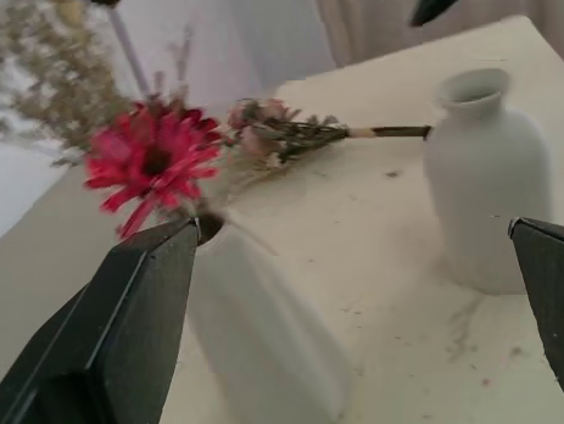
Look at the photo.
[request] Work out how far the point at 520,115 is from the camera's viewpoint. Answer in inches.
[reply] 10
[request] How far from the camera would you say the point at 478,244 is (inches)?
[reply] 12
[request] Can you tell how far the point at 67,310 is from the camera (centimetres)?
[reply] 7
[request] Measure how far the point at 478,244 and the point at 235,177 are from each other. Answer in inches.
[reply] 14
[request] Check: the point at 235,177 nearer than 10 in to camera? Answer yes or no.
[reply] No
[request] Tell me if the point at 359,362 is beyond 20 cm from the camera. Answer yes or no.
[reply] Yes
